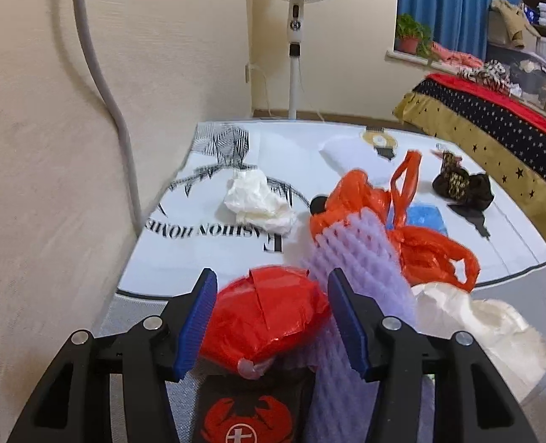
Q1. What's the camera's distance to the spot at (317, 262)? A rough figure will do.
A1. 151 millimeters

Q2. what is distance of the spot at (58, 181) to the camera
A rough figure will do.
A2. 109 millimeters

Q3. Which is farther from the spot the photo was taken from, the spot at (145, 51) or the spot at (463, 333)?
A3. the spot at (145, 51)

